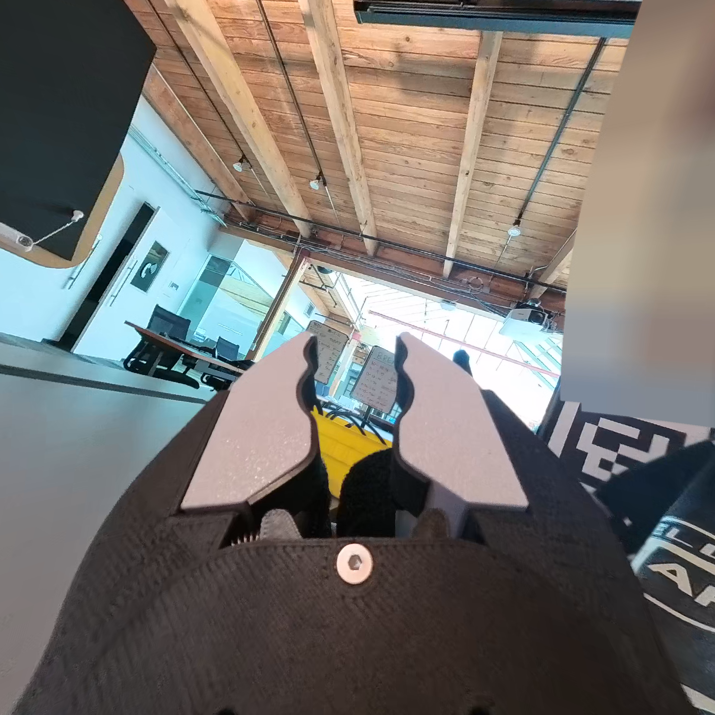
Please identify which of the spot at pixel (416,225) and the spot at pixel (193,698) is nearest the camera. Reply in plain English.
It's the spot at pixel (193,698).
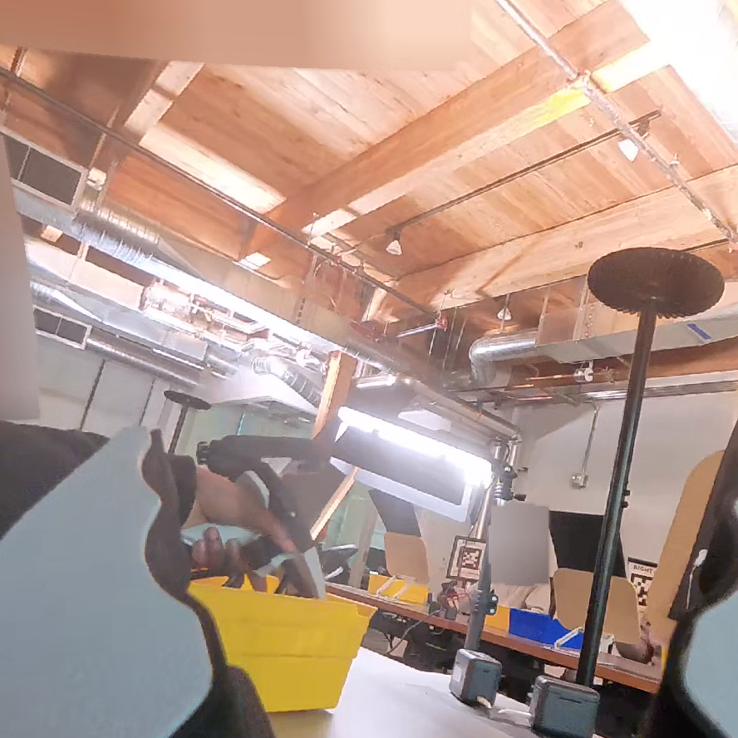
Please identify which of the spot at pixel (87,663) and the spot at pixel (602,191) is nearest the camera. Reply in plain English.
It's the spot at pixel (87,663).
